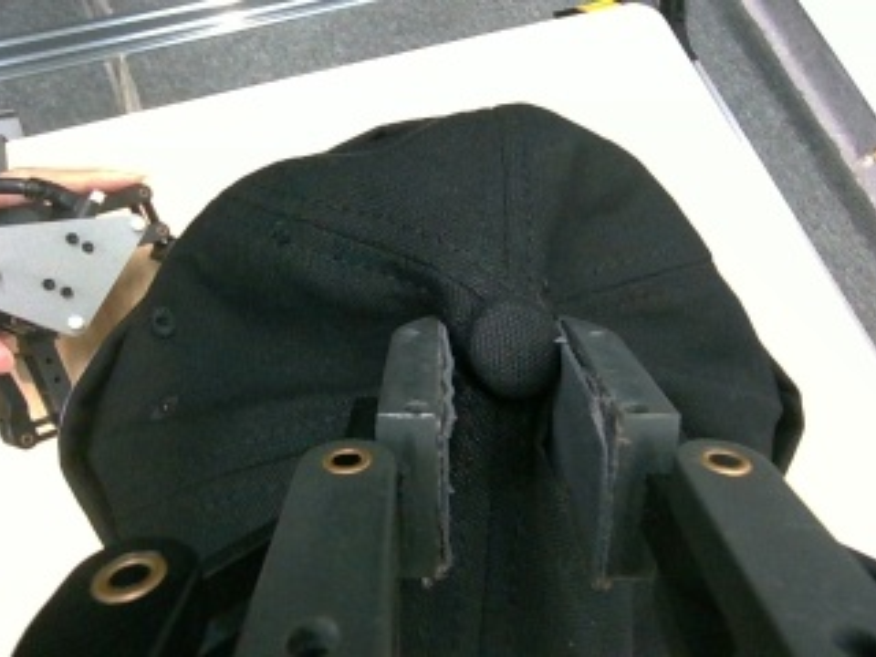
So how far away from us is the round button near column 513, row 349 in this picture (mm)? 97
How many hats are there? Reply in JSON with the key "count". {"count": 1}
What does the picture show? Two dark gripper jaws are positioned around the button on top of a black cap lying on a white table, with part of another mechanical device at the left.
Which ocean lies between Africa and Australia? The Indian Ocean lies between Africa and Australia.
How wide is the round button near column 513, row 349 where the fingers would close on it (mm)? 14
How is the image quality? Slightly soft and grainy, with bright whites.
